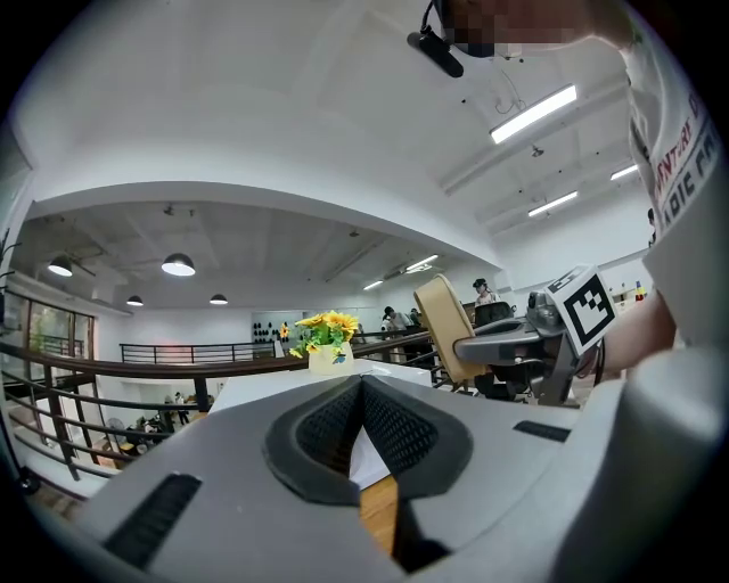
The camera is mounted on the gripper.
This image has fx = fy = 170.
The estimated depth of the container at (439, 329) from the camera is 22 cm.
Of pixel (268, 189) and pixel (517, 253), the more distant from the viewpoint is pixel (517, 253).
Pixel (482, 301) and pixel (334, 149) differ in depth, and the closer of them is pixel (334, 149).
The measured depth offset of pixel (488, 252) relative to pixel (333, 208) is 207 cm.
